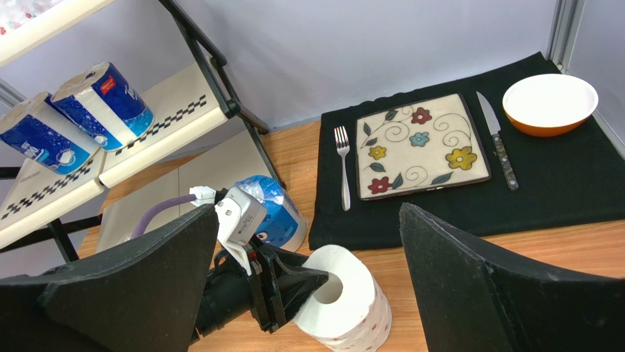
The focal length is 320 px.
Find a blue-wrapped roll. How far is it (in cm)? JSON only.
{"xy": [96, 98], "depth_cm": 48.0}
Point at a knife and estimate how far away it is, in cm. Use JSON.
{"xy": [487, 109], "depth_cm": 56.9}
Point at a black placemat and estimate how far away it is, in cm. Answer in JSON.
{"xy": [567, 165], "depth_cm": 45.4}
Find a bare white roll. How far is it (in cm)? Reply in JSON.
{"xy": [343, 316], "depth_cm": 34.7}
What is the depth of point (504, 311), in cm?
6.7
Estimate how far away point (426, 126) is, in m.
0.595
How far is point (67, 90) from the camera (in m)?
0.488
